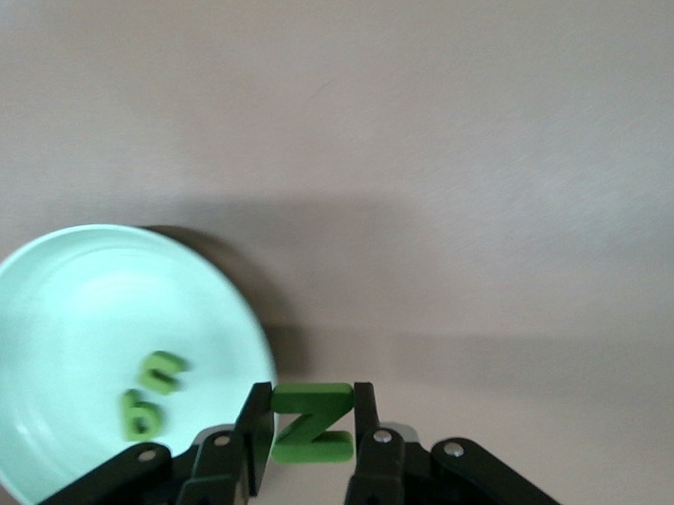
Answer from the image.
Query: Depth estimate for the pale green plate seen at [62, 284], please. I need it in inches.
Result: The camera is 10.1 in from the pale green plate seen at [62, 284].
Query: What's the spatial distance between the spot at pixel [531, 142] and the brown table seen at [442, 158] in inches?
Result: ~1.9 in
Query: Checking: how far is the brown table seen at [442, 158] from my camera right now in inches?
Result: Maybe 9.1 in.
Query: Find the distance between the spot at pixel [299, 129] and the camera. I need it in inches.
Result: The spot at pixel [299, 129] sits about 9.4 in away.
Query: what depth is the spot at pixel [531, 142] at
I need it in inches.
Result: Depth: 8.9 in.
